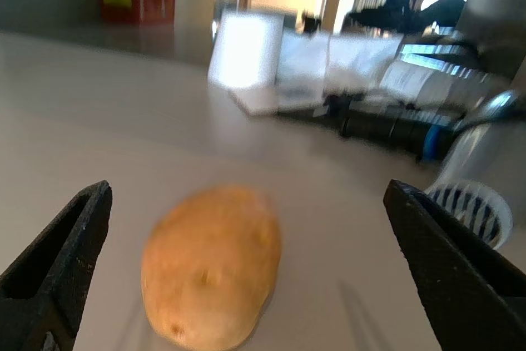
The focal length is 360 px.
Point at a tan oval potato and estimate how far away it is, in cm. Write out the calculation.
Location: (212, 248)
Opposite edges: (150, 236), (269, 293)
Size in the image = √((269 − 150)² + (293 − 236)²) = 132 px
Actual size ≈ 6.0 cm
Depth = focal length × actual size / size in the image = 360 × 6.0 / 132 = 16.4 cm
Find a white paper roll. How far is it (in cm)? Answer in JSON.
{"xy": [247, 46], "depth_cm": 47.1}
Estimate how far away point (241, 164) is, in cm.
31.2
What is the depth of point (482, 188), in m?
0.195
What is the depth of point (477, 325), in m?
0.077
